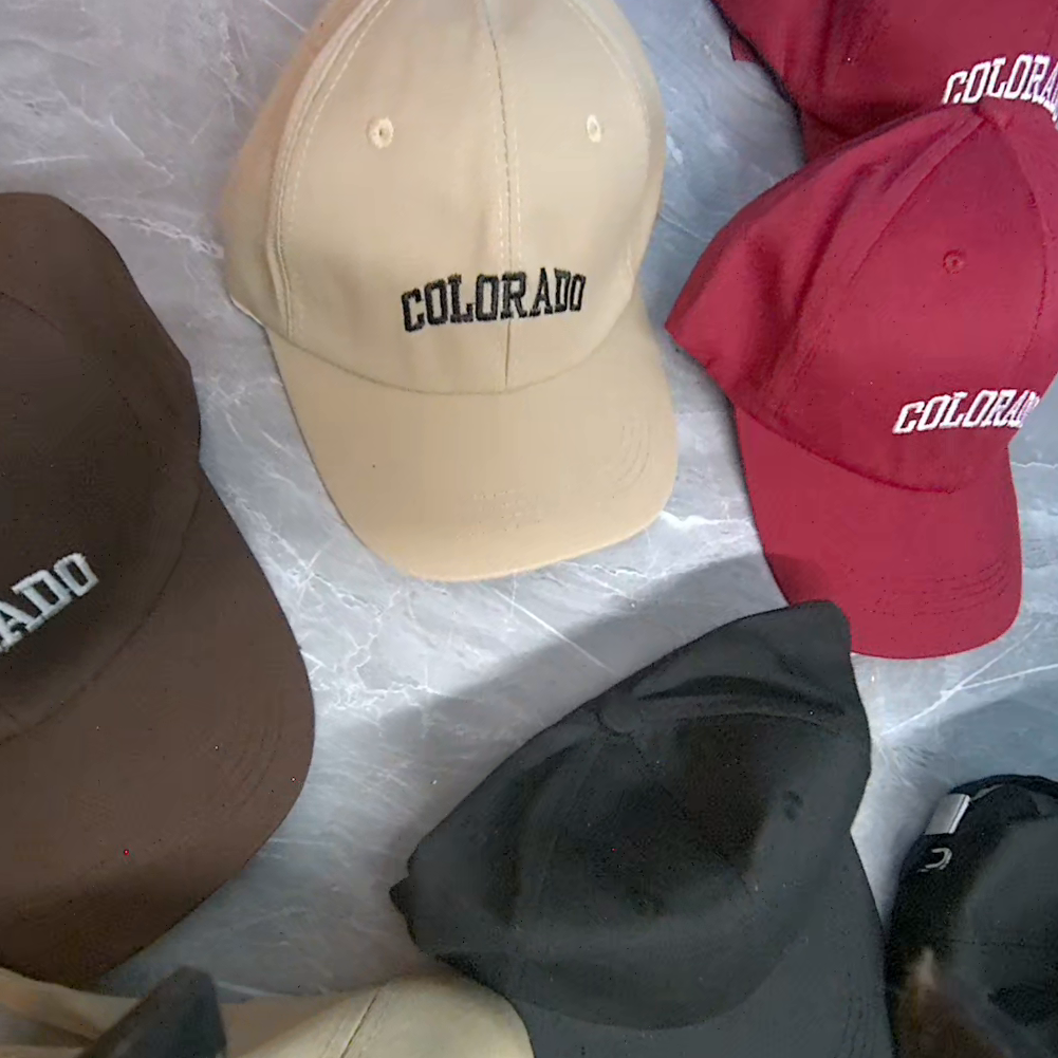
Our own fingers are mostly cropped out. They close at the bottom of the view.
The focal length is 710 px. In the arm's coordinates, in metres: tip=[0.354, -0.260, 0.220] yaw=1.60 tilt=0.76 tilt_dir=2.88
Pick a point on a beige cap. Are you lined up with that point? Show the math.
Beige cap: at (450, 169)
Going straight down, the gripper lands at: (447, 886)
Error right in the picture ≈ -0.011 m
Error up in the picture ≈ 0.225 m
Picture right, in the arm's axes = (cos(yaw), sin(yaw)) = (cos(1.60), sin(1.60)) = (-0.029, 1.000)
Picture up, in the arm's axes = (-sin(yaw), cos(yaw)) = (-1.000, -0.029)
Move = error right × picture right + error up × picture up = -0.011 × (-0.029, 1.000) + 0.225 × (-1.000, -0.029) = (-0.225, -0.018) m
Target = tip + move = (0.354, -0.260) + (-0.225, -0.018) = (0.129, -0.278) m
Distance to move = √((-0.225)² + (-0.018)²) = 0.226 m
Lined up (within 0.02 m)? 0.226 ≥ 0.02, so no
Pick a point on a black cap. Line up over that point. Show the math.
Black cap: at (639, 883)
Going straight down, the gripper lands at: (447, 886)
Error right in the picture ≈ 0.060 m
Error up in the picture ≈ 0.000 m
Picture right, in the arm's axes = (cos(yaw), sin(yaw)) = (cos(1.60), sin(1.60)) = (-0.029, 1.000)
Picture up, in the arm's axes = (-sin(yaw), cos(yaw)) = (-1.000, -0.029)
Move = error right × picture right + error up × picture up = 0.060 × (-0.029, 1.000) + 0.000 × (-1.000, -0.029) = (-0.002, 0.060) m
Target = tip + move = (0.354, -0.260) + (-0.002, 0.060) = (0.352, -0.200) m
Distance to move = √((-0.002)² + 0.060²) = 0.060 m
Lined up to begin with (within 0.02 m)? 0.060 ≥ 0.02, so no
